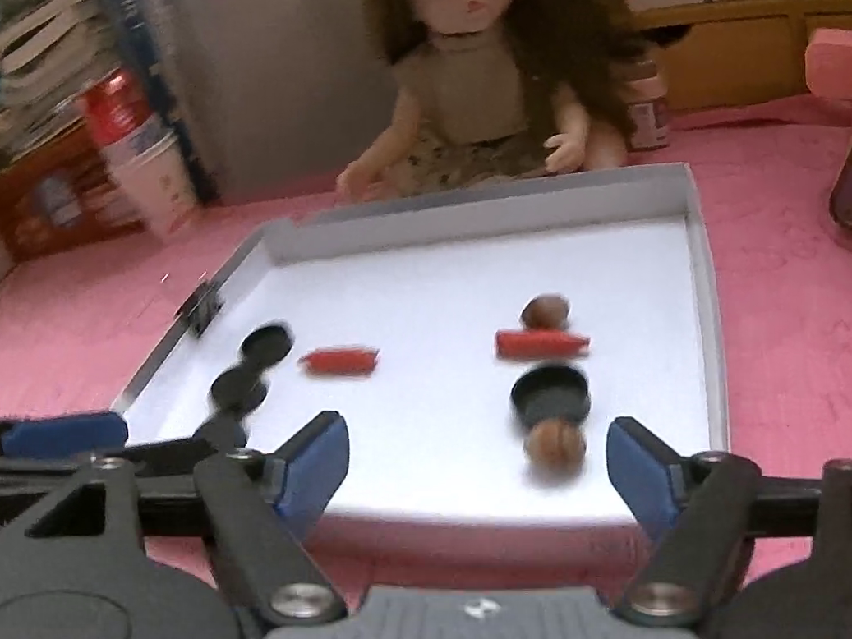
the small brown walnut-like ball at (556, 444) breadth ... 1 in
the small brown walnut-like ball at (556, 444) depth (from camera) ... 9 in
